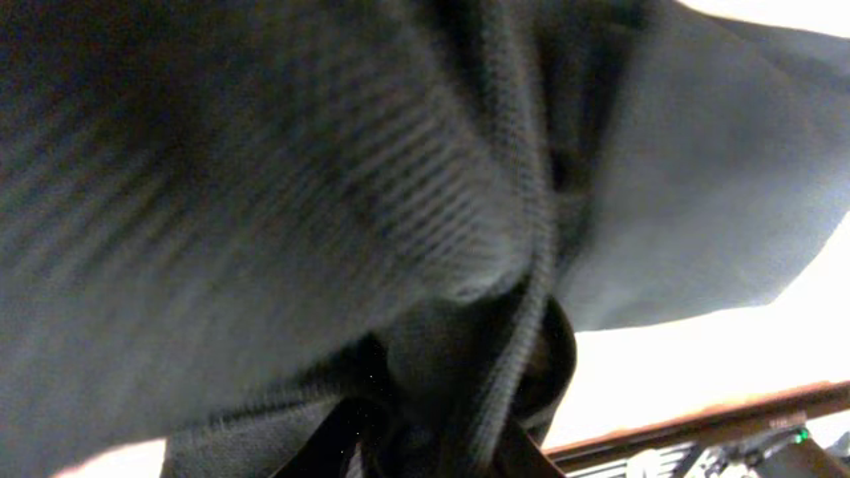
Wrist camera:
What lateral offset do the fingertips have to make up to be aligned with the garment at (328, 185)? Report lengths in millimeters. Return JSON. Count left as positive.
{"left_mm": 15}

